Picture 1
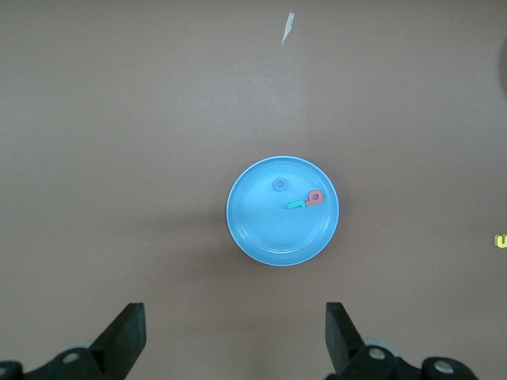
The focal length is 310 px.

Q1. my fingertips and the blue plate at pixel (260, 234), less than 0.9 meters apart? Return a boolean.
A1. True

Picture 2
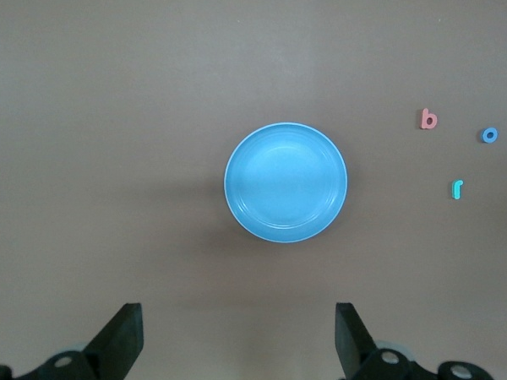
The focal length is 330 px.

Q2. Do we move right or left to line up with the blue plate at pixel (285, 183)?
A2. Right.

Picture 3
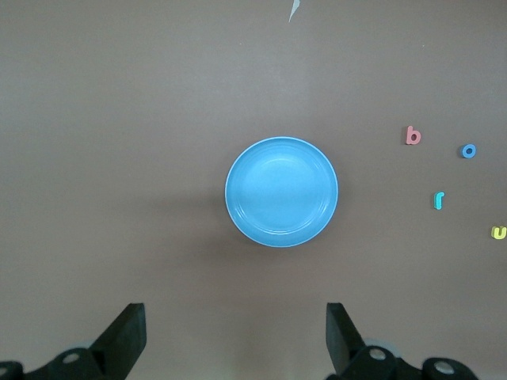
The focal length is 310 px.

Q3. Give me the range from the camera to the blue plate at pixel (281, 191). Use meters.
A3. 0.553 meters.

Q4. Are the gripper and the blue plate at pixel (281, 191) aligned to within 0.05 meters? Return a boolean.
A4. False

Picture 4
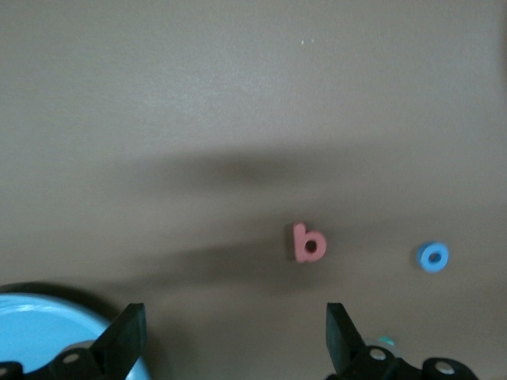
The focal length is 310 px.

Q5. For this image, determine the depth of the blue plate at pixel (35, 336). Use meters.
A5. 0.245 meters.

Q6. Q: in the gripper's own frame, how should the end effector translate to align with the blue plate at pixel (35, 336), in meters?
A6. Left by 0.167 meters / down by 0.060 meters.

